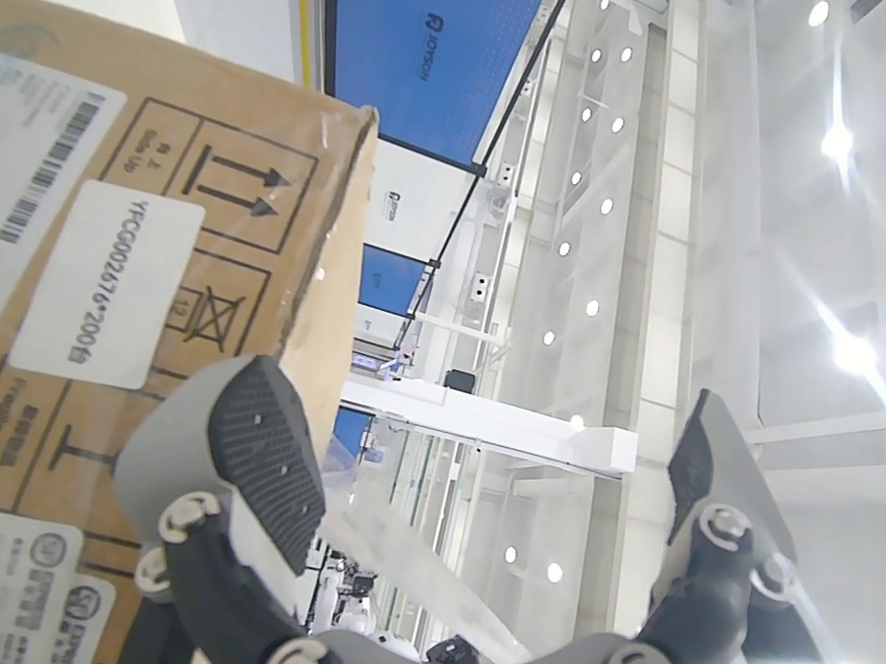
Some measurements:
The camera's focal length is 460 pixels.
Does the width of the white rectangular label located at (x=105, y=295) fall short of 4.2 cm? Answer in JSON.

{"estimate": true}

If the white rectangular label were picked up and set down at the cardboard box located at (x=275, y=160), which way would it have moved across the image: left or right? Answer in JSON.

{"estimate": "right"}

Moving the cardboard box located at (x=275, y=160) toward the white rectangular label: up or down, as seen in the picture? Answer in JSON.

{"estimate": "down"}

